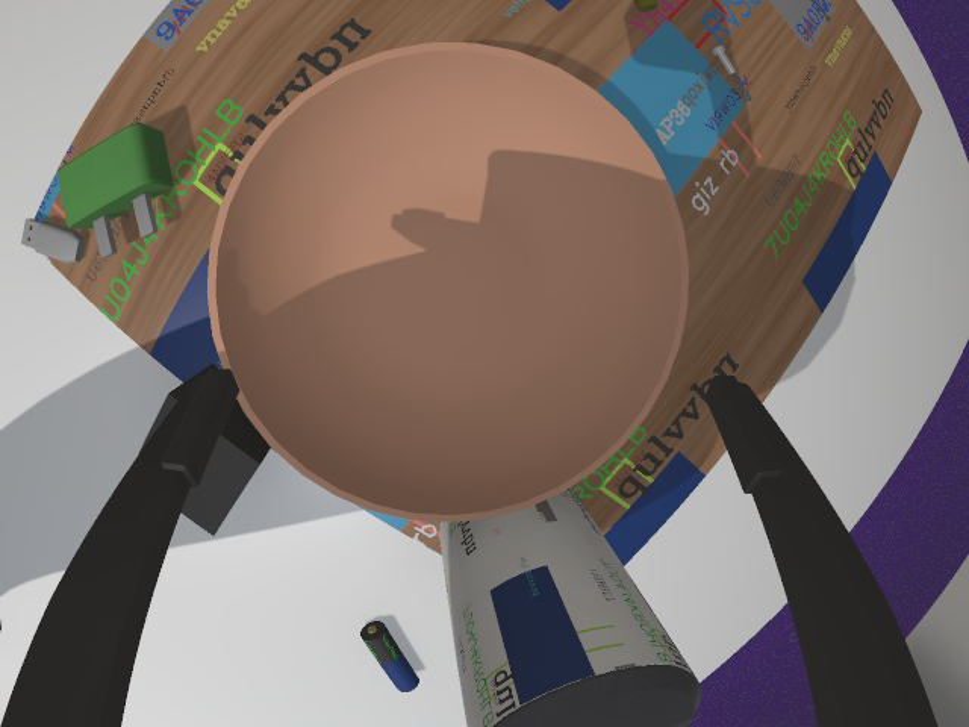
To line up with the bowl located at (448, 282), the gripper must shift left.
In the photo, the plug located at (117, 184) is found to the left of the gripper.
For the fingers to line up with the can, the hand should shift 2.1 cm to the right.
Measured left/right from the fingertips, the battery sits 4.7 cm to the left.
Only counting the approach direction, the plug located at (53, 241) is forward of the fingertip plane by 7.3 cm.
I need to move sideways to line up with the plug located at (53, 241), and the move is 18.3 cm to the left.
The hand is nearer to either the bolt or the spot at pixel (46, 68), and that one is the bolt.
